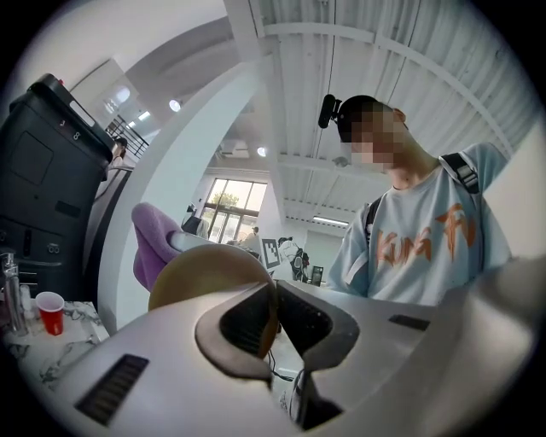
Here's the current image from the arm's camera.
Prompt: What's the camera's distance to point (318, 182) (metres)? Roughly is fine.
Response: ~2.8 m

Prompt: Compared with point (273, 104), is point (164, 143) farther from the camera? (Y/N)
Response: N

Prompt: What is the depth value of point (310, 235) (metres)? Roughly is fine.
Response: ~4.7 m

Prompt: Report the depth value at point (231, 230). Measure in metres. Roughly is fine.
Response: ~5.4 m

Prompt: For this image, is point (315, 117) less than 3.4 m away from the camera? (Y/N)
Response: Y

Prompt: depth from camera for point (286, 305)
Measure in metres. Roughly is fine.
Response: ~0.1 m

